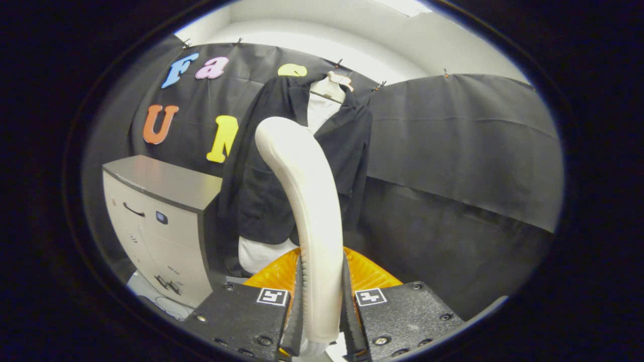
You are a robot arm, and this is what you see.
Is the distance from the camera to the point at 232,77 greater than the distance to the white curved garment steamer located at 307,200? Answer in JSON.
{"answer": true}

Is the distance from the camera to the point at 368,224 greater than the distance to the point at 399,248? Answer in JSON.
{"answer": true}

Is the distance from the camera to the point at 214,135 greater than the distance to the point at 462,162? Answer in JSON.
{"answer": true}

